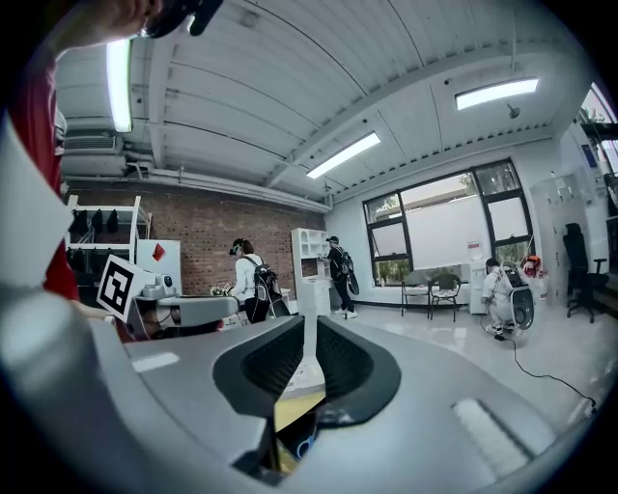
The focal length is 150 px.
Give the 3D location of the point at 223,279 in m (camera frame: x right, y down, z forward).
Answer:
(-1.454, 0.605, 2.152)

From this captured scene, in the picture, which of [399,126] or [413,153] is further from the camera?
[413,153]

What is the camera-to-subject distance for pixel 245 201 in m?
2.631

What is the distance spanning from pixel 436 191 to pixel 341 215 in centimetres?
236.9

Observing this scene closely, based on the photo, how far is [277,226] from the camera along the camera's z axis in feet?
10.019

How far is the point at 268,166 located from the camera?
7.692 feet

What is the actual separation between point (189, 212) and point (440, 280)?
4.350 m

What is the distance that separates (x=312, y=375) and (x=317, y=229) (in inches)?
141.43

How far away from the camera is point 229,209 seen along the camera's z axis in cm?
239.2

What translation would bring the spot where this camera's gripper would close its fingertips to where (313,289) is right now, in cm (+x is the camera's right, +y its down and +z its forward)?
(4.9, 82.8, 252.3)

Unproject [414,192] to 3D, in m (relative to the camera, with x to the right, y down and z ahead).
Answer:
(2.252, -1.100, 2.658)

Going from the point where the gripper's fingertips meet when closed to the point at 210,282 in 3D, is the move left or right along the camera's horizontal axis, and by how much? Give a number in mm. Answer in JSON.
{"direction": "left", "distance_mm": 1594}

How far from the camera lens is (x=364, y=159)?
2.364 meters

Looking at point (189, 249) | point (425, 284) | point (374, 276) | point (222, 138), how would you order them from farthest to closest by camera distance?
point (374, 276) > point (425, 284) > point (189, 249) > point (222, 138)

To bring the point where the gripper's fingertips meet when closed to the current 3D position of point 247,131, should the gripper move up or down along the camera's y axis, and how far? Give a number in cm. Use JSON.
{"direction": "up", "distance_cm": 151.2}

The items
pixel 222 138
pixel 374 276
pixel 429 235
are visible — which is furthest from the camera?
pixel 374 276

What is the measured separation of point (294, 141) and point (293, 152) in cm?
23.6

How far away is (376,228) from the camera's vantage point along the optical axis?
3393 mm

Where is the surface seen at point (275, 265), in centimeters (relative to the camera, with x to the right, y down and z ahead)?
(-72.1, 46.6, 287.8)

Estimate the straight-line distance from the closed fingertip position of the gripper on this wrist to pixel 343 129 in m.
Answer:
2.031

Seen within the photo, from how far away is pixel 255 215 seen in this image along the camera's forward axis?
273.9 cm

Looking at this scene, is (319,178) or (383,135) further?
(319,178)

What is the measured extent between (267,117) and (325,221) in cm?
315.8

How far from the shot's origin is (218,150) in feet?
5.659

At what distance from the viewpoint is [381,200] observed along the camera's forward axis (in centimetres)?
324.8

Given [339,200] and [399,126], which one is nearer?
[399,126]

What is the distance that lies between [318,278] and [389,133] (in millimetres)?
3094
